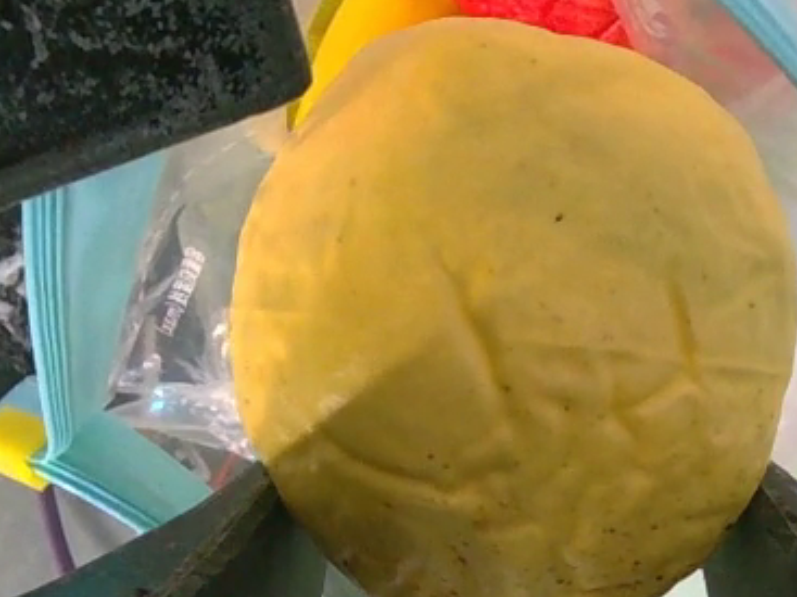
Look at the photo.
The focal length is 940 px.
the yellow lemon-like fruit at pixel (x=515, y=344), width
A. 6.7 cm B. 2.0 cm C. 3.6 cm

A

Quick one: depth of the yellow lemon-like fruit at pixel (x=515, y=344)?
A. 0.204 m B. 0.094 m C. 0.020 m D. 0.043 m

B

